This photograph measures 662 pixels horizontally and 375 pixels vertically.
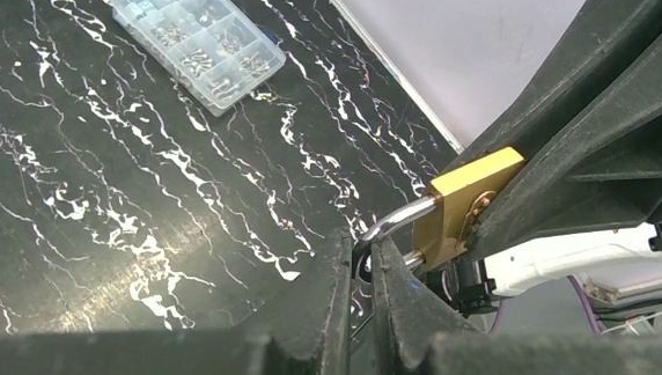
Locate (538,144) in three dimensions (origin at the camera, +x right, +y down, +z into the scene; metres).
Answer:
(0.065, -0.014, 0.153)

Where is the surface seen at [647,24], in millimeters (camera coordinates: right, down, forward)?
(94, -49, 140)

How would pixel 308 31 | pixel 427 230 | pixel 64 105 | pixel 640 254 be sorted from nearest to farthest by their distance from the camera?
1. pixel 427 230
2. pixel 640 254
3. pixel 64 105
4. pixel 308 31

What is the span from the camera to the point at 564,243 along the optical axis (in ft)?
1.731

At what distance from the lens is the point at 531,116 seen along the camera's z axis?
0.149 m

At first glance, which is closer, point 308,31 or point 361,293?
point 361,293

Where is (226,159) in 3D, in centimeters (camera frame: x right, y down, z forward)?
(-13.7, -3.8, 67.5)

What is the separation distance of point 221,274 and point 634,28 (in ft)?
1.785

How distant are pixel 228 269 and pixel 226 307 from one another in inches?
1.80

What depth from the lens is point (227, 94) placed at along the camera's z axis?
69.0 centimetres

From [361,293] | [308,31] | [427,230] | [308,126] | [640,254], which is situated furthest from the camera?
[308,31]

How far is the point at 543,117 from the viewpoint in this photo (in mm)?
149

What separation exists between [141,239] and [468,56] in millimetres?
558

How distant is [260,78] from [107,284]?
13.24 inches

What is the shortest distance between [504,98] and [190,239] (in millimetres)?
526

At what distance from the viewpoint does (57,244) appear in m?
0.555

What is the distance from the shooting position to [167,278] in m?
0.587

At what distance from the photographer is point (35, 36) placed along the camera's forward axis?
633 mm

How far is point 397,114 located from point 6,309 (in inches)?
23.21

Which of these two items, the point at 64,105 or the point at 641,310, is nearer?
the point at 64,105

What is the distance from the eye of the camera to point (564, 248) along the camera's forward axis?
525mm

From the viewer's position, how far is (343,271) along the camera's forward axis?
0.358ft

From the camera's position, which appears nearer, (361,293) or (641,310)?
(361,293)
